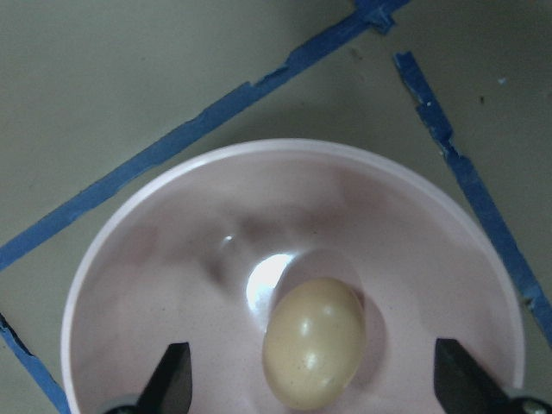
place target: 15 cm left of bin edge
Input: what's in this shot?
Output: A pale pink bowl holding a yellowish egg-like object, sitting on a grey surface marked with strips of blue tape, with dark gripper fingers at the bottom edge.
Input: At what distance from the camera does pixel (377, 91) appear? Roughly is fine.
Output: 178 millimetres
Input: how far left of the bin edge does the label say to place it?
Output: 15 cm
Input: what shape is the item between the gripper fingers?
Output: It's a rounded oval.
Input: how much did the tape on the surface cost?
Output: Can't tell the tape's price from a photo.
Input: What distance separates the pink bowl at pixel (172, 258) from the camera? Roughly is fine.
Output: 171 millimetres
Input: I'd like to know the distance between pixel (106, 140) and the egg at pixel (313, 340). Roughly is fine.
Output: 129 millimetres
